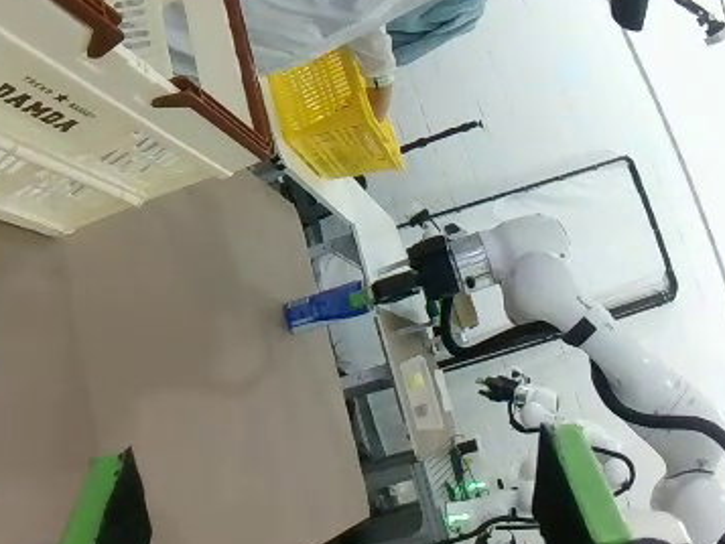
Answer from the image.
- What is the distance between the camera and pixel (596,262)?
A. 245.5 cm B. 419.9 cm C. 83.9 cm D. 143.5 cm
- B
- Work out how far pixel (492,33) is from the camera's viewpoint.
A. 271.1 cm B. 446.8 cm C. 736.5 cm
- B
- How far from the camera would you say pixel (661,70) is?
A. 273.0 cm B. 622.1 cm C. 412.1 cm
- C
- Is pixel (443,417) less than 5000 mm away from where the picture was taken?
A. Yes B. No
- A
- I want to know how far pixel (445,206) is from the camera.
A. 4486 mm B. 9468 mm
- A
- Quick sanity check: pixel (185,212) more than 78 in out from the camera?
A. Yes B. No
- B
